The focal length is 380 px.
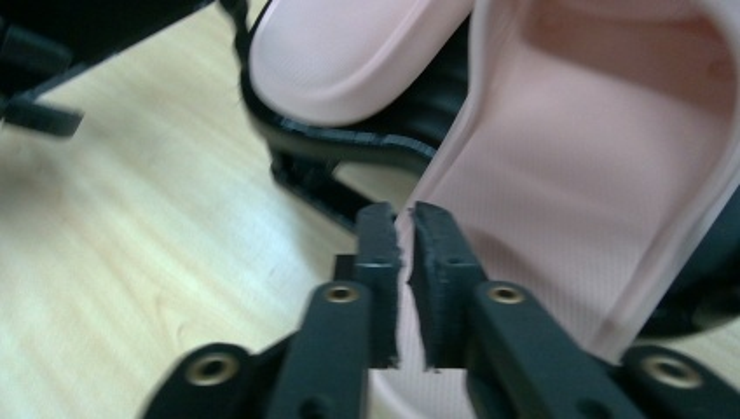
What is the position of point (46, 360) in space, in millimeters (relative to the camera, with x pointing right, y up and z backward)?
(-207, -97, -242)

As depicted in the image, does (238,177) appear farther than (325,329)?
Yes

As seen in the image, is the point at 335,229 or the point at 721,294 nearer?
the point at 721,294

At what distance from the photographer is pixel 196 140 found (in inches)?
13.49

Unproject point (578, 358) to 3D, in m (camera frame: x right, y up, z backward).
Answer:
(0.030, -0.022, -0.055)

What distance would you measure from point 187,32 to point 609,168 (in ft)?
1.513

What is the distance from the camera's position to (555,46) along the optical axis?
0.167m

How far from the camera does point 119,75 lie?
1.304ft

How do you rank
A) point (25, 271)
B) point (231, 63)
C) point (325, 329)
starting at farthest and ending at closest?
point (231, 63) → point (25, 271) → point (325, 329)

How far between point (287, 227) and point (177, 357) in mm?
112

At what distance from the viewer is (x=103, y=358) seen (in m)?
0.241

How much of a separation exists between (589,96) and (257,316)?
22.7 centimetres

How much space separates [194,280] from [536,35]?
257mm

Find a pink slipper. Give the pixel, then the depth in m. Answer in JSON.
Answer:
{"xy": [594, 191], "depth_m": 0.143}

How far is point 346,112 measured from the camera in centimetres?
17.4

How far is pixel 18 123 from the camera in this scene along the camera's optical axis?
0.821ft

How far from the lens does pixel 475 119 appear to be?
0.550 ft

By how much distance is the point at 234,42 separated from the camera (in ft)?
0.718
